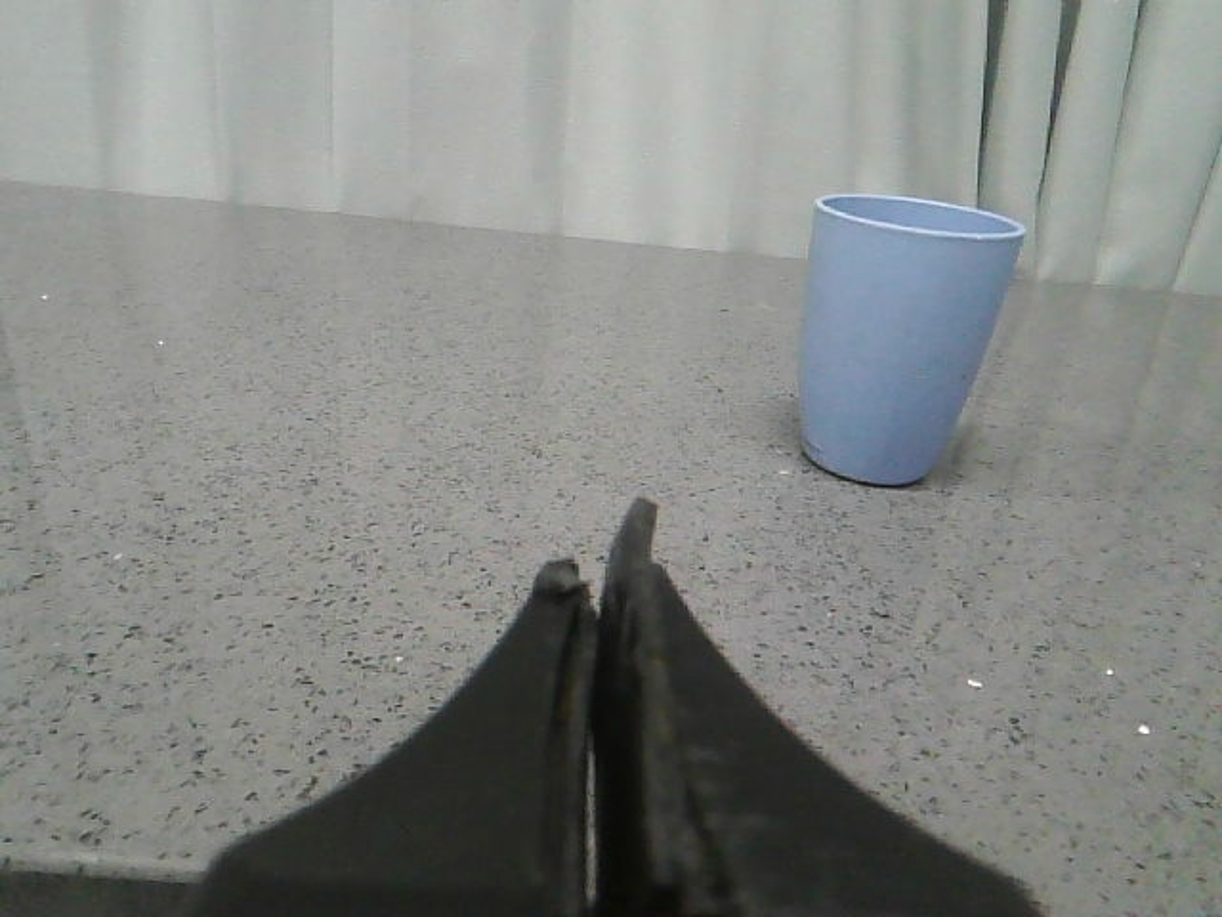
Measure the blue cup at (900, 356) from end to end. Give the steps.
Actual size: about 12.1 cm
Edge pixels: (882, 485), (922, 201)
Size in the image = sqrt((922 - 882)^2 + (485 - 201)^2) = 287 px
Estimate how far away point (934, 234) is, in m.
0.326
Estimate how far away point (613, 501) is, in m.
0.349
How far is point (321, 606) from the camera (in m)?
0.271
